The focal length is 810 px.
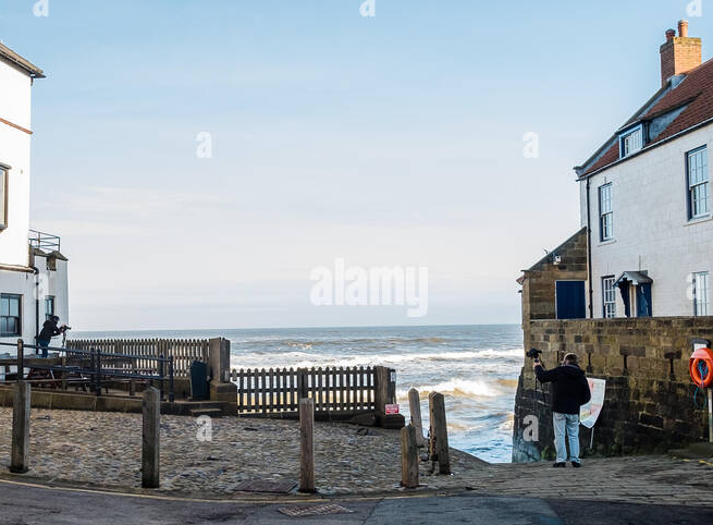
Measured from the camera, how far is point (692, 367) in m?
16.0

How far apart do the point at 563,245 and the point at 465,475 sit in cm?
1779

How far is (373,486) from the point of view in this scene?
11.7 m

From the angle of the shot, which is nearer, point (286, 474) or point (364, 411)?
point (286, 474)

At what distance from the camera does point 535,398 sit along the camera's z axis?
24262 mm

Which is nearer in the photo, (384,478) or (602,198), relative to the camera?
(384,478)

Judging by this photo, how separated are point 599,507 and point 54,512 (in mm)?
6007

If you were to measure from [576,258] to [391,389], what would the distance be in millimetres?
11302

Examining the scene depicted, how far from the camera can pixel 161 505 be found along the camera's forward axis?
9.38m

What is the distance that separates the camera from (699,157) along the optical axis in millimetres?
22428

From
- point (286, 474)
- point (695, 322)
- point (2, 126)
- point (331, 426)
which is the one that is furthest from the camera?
point (2, 126)

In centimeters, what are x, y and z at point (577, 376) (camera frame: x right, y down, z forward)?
(366, 189, 1329)

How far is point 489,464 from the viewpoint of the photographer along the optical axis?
51.3ft

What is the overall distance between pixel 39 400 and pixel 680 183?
1785 centimetres

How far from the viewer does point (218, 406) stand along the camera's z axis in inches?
786

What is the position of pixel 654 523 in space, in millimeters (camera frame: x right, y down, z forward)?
(3092, 2703, 8170)

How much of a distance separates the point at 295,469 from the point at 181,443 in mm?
3319

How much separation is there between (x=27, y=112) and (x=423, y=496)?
929 inches

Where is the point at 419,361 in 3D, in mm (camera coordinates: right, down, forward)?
(5524, 8673, 70417)

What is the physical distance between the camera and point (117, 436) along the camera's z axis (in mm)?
14925

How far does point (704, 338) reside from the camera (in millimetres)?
16333

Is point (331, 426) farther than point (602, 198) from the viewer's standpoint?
No

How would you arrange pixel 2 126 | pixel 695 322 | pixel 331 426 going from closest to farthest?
pixel 695 322, pixel 331 426, pixel 2 126
